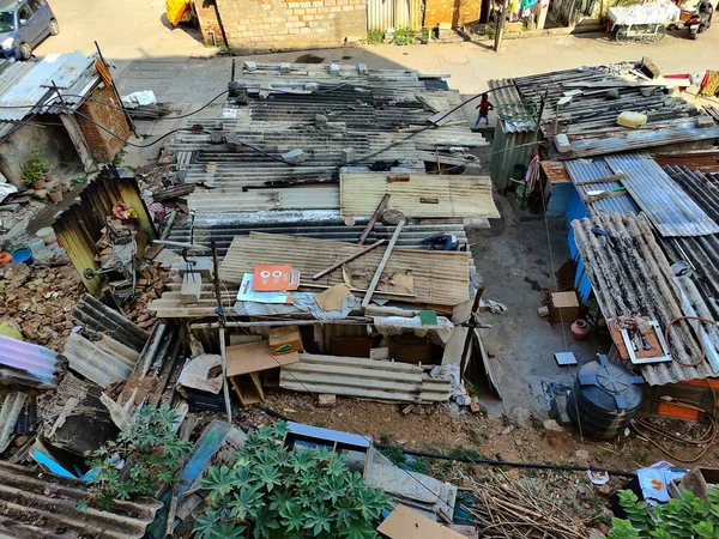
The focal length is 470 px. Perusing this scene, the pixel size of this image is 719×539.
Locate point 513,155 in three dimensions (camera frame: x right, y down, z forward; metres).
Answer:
(4.51, -3.35, 13.72)

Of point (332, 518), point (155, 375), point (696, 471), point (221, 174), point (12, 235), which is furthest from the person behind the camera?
point (12, 235)

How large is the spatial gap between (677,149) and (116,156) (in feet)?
55.9

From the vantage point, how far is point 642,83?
13570 millimetres

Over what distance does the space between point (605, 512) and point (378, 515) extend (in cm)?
475

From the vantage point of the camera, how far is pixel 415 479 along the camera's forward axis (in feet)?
22.1

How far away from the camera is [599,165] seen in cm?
1161

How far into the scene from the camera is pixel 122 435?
5277 millimetres

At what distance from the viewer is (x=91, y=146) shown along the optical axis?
1559 centimetres

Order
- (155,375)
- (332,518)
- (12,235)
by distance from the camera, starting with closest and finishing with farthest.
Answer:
(332,518), (155,375), (12,235)

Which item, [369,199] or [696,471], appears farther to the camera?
[369,199]

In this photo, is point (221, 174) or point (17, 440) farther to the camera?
point (221, 174)

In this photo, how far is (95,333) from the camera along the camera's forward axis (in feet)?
28.2

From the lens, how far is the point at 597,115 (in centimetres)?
1291

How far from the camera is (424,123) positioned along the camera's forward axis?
1153 centimetres

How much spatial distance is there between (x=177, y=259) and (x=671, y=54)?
23.0 meters

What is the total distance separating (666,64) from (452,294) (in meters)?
19.6

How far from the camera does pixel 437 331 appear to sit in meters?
7.61

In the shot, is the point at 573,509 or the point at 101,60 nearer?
the point at 573,509

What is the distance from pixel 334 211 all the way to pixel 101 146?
10.7 meters

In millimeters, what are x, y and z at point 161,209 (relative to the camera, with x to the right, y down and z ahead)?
(-5413, -1652, 12789)

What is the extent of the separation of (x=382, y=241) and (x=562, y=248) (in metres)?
6.93

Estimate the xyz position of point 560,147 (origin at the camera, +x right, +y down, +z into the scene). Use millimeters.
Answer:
(5093, -3086, 11891)
